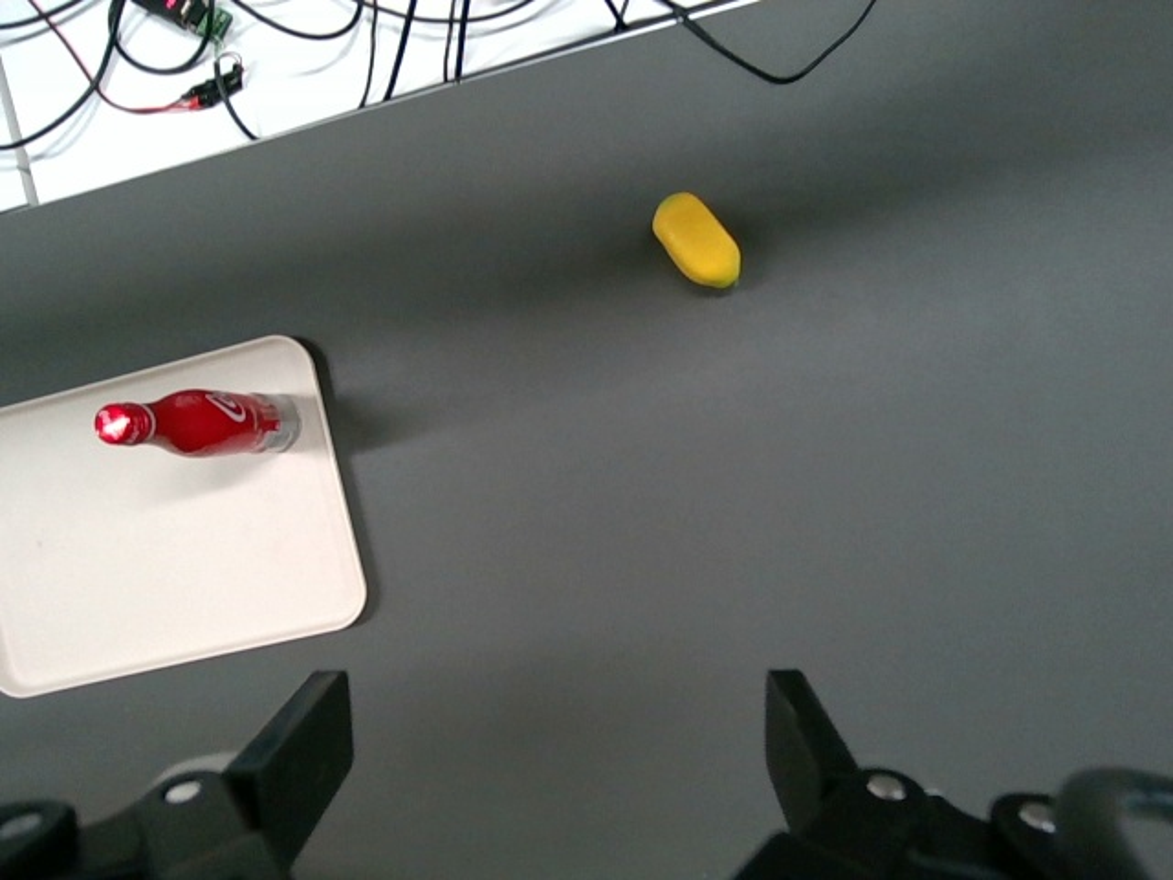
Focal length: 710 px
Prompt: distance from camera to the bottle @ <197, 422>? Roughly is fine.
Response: Looks like 0.50 meters.

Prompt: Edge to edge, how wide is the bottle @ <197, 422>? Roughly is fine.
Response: 0.05 meters wide.

